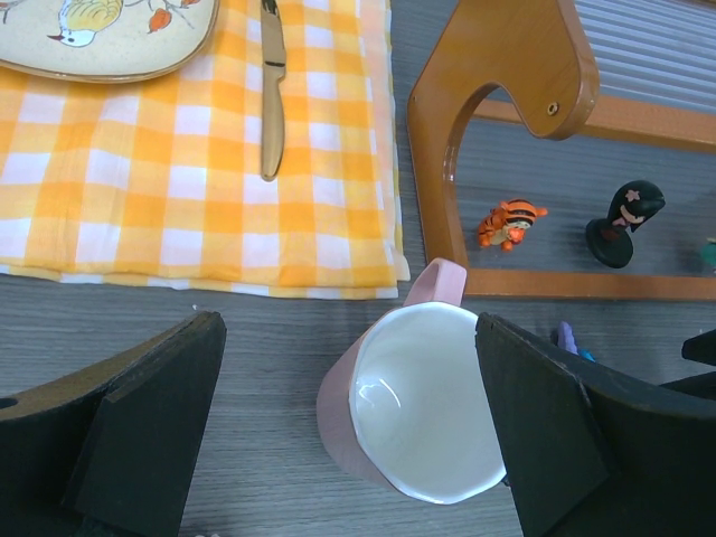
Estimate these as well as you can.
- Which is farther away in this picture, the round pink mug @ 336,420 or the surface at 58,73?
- the surface at 58,73
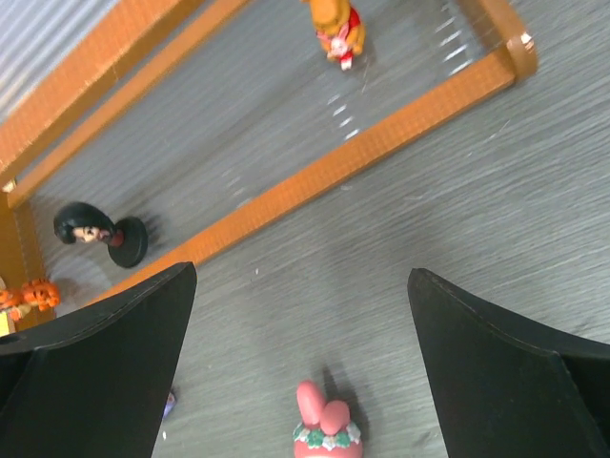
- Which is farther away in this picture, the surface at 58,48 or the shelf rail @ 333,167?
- the surface at 58,48
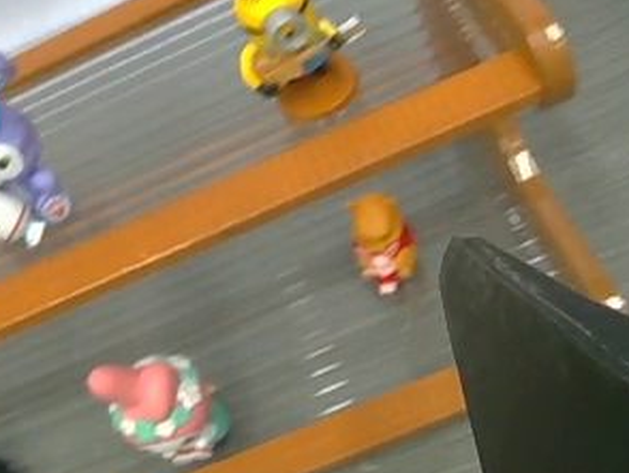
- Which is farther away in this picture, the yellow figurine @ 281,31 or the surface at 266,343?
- the surface at 266,343
